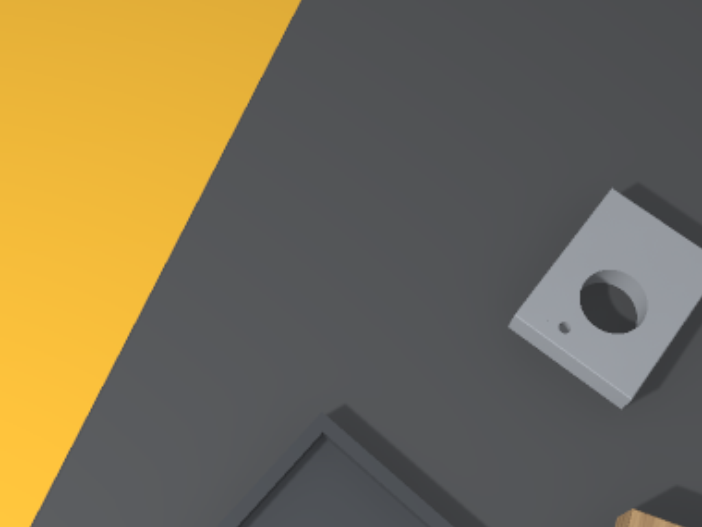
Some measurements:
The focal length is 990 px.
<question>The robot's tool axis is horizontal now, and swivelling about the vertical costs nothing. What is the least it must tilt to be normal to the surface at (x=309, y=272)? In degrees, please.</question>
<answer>90</answer>
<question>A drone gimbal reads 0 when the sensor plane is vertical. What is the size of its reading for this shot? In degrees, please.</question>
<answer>67</answer>
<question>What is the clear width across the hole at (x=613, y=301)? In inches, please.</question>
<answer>1.3</answer>
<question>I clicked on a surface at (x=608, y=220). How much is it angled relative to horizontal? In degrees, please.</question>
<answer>0</answer>
